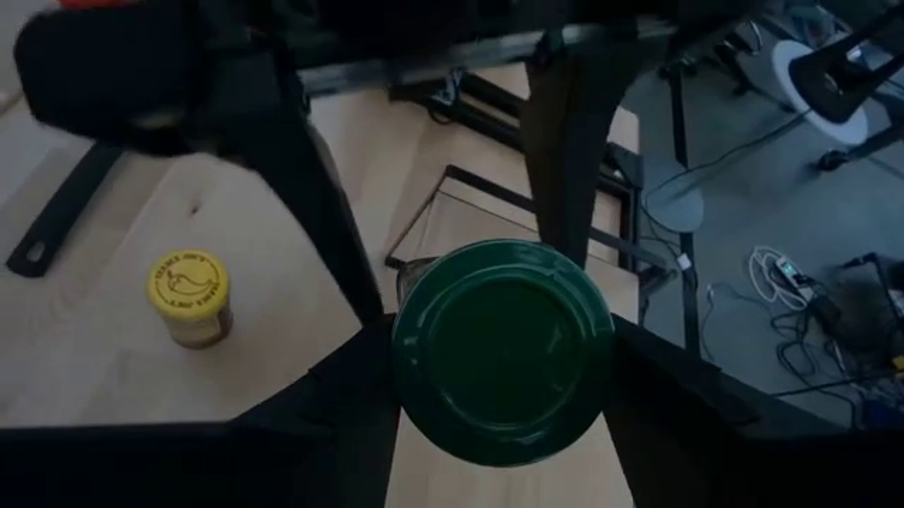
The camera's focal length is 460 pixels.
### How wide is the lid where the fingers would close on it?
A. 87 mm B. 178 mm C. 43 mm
C

